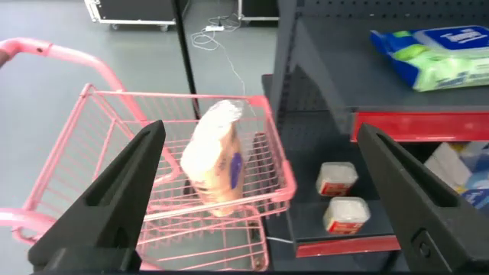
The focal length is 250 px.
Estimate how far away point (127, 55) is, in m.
2.115
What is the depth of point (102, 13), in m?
2.205
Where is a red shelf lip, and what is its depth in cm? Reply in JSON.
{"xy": [411, 126], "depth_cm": 33.0}
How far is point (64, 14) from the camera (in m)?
2.537
